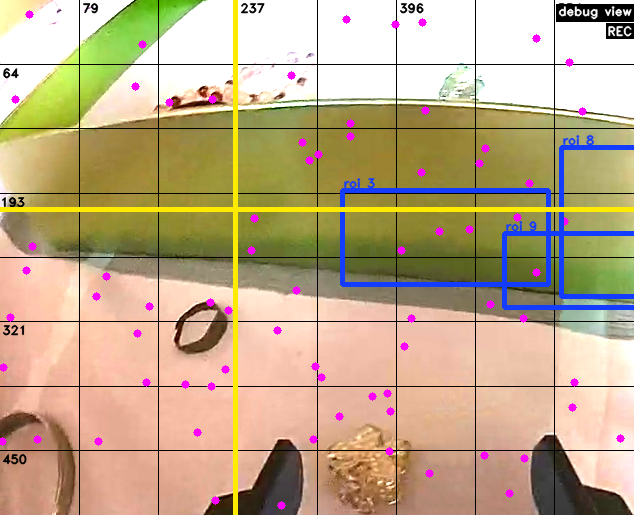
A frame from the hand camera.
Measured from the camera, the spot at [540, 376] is 136 millimeters away.
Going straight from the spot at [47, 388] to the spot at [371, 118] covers 168 millimeters.
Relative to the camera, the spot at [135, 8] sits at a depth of 269 millimeters.
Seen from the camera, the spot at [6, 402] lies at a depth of 188 millimeters.
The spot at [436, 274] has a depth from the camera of 165 millimeters.
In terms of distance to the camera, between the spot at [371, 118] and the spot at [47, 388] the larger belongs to the spot at [47, 388].
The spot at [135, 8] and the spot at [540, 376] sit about 296 millimeters from each other.
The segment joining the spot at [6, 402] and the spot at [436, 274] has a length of 192 millimeters.
